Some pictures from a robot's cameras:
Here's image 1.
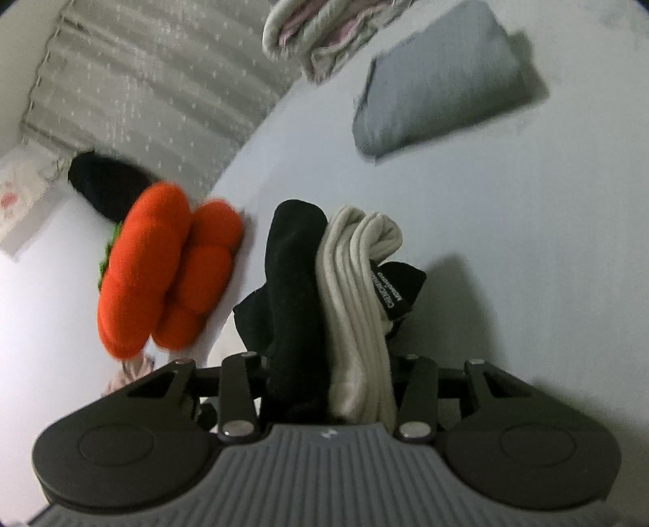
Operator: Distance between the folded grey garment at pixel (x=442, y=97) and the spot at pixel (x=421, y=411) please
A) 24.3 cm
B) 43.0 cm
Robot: A)
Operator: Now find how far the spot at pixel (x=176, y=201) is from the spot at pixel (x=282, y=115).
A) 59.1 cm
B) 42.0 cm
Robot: A)
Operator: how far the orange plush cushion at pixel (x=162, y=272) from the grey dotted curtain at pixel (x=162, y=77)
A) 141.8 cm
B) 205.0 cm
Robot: B)
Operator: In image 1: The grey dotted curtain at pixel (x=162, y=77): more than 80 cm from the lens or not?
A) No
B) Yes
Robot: B)
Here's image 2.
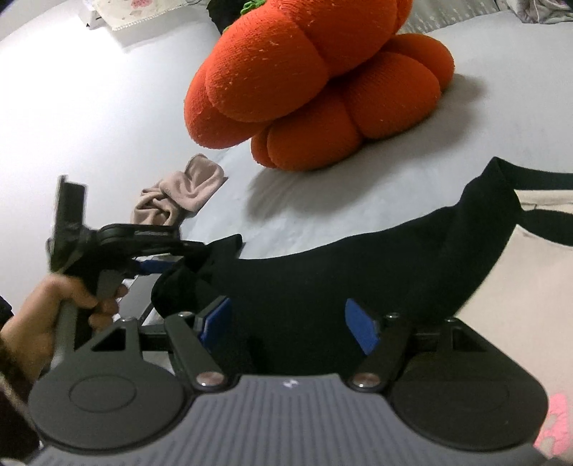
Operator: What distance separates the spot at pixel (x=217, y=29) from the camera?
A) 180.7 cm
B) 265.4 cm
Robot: A)
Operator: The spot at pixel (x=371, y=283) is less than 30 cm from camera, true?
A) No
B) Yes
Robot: B)
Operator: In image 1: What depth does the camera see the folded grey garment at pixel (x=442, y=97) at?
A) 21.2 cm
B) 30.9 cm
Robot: A)
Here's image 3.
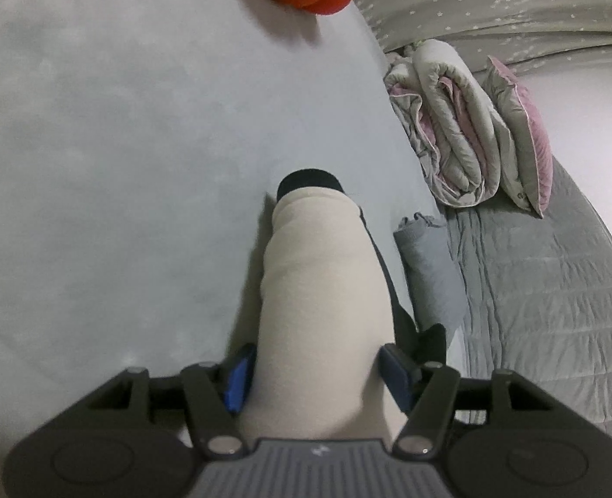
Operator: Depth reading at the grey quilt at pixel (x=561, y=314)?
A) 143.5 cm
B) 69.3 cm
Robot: B)
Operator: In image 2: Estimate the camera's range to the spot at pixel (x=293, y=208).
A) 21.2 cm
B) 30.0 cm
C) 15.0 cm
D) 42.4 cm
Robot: B)
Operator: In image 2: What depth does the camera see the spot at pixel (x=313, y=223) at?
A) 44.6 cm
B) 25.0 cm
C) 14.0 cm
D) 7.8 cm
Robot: B)
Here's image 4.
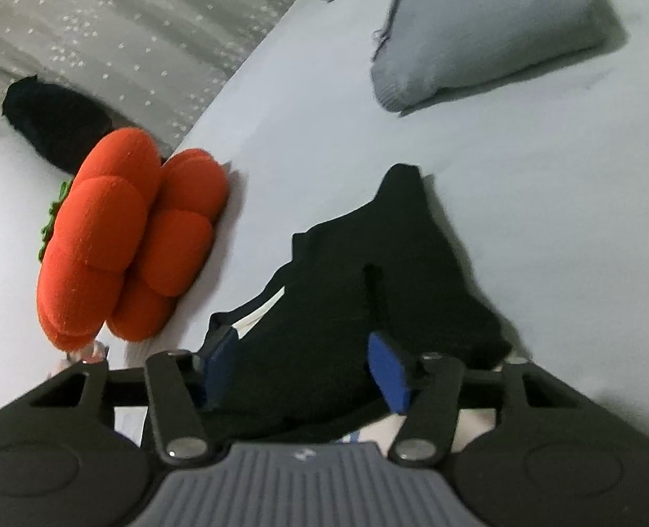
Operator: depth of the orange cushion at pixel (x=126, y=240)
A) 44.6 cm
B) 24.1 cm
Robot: A)
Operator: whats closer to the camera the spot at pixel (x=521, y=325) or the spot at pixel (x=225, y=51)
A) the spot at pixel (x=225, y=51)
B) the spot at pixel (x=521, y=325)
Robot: B)
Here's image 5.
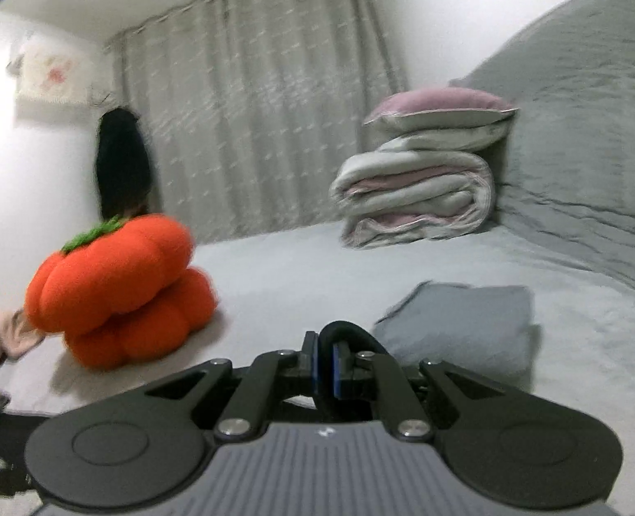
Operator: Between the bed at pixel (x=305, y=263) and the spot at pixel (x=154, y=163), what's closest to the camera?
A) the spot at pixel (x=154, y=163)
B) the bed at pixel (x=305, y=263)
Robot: B)
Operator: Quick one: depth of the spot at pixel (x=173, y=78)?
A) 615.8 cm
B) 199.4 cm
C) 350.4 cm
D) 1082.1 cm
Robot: B)
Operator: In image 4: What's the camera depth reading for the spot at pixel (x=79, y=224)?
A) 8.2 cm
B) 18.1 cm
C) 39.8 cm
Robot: C)
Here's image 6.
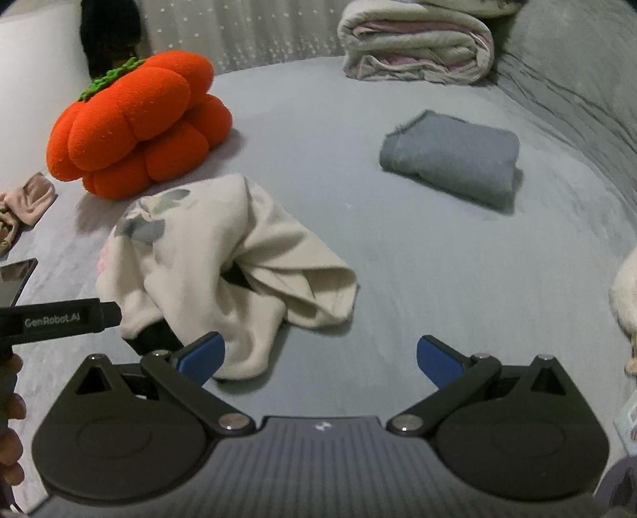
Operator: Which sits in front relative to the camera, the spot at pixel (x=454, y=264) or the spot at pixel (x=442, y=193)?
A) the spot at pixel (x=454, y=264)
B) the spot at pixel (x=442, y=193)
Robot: A)
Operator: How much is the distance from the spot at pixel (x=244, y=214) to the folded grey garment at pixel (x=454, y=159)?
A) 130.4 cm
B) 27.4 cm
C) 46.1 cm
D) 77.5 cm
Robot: B)
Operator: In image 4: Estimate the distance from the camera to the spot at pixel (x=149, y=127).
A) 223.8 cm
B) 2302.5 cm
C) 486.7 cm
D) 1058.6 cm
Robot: A)
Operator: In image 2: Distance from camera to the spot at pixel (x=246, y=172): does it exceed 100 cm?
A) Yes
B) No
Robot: B)
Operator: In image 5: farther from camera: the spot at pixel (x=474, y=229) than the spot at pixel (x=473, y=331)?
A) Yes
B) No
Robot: A)
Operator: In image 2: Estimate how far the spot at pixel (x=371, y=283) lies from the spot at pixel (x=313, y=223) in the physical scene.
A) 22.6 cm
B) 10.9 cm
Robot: B)
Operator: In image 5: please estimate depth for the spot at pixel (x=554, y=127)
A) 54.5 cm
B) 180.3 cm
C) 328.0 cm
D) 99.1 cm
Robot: A)
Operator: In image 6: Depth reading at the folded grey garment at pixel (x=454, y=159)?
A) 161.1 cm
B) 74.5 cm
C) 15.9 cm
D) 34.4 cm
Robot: D)
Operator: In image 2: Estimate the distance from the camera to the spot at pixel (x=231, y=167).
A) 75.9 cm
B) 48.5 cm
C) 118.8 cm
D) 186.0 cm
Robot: A)
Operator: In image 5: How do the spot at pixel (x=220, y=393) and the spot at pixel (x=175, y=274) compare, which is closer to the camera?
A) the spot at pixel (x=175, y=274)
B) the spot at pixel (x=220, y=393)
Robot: B)
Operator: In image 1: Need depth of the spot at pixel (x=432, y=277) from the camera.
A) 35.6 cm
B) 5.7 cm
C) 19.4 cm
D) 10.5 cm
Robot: C)
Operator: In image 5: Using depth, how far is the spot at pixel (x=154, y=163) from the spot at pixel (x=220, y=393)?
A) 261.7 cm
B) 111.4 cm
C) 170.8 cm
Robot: A)
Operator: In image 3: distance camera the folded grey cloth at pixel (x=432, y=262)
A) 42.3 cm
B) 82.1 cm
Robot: A)
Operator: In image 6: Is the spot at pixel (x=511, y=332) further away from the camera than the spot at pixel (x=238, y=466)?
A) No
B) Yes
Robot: B)
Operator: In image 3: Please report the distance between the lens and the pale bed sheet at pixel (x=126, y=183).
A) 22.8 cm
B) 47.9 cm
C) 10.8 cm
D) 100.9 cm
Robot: C)
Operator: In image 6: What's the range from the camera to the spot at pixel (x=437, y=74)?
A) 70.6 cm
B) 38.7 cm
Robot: A)
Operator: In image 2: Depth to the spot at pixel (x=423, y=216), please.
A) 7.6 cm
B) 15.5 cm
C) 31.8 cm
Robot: B)
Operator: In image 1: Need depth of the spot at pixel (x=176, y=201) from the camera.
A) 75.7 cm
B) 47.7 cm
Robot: B)
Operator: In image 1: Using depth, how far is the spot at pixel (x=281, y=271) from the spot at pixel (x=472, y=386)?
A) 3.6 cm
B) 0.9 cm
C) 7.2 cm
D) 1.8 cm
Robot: C)
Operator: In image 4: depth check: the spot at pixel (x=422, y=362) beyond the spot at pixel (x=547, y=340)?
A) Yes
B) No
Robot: B)
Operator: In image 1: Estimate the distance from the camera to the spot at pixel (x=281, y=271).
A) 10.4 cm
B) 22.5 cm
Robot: A)
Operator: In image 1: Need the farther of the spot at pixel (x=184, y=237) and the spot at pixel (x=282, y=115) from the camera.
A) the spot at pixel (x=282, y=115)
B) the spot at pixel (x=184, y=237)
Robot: A)
